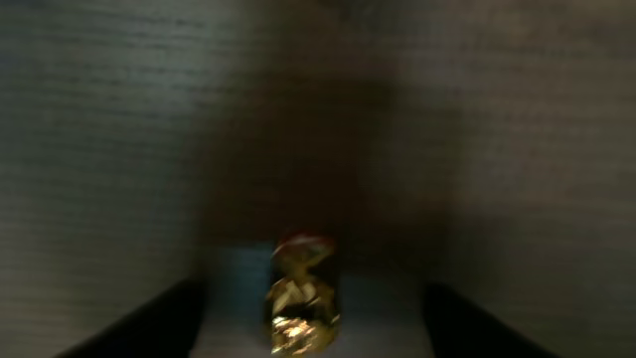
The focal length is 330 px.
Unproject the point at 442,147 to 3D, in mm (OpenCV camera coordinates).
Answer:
(35, -9, 89)

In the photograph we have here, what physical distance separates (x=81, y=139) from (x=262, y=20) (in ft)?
0.19

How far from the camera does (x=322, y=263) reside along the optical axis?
0.09 meters

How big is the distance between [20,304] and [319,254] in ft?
0.32

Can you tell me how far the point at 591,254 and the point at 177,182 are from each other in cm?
12.7

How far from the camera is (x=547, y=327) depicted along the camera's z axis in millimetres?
110

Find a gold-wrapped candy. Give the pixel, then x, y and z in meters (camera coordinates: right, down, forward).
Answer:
(303, 294), at (-0.003, 0.030, 0.086)

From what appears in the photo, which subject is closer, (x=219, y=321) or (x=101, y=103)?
(x=101, y=103)

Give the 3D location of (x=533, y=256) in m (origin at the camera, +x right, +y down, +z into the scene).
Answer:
(0.067, 0.023, 0.100)

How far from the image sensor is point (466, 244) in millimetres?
99

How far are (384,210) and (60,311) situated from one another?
0.350ft

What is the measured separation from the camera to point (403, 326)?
0.11m

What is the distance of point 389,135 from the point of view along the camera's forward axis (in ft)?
0.29

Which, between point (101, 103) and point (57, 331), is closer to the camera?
point (101, 103)

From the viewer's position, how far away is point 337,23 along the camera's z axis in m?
0.08

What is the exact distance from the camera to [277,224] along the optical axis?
0.311 ft

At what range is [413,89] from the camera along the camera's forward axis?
8.4 centimetres
